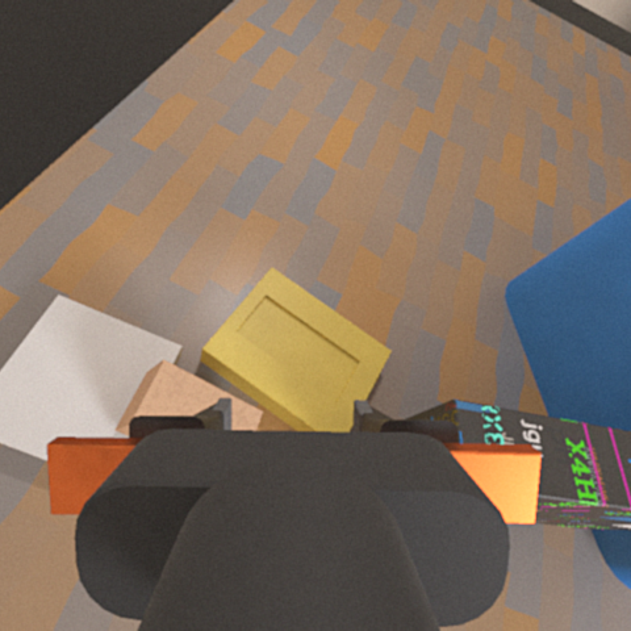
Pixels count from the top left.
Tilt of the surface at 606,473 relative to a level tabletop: 0 deg
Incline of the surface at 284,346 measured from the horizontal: 0 deg
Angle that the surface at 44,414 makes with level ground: 0 deg
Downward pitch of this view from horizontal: 58 deg
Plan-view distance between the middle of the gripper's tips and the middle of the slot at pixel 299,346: 9 centimetres
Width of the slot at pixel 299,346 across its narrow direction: 4 centimetres
